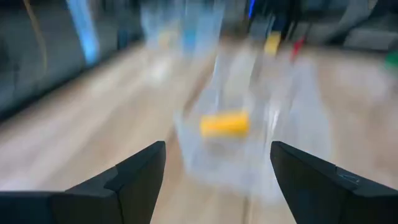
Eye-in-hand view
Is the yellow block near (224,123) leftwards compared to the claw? no
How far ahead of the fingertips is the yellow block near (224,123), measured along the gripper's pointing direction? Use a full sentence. The axial distance from the jaws to the yellow block near (224,123) is 14 cm.
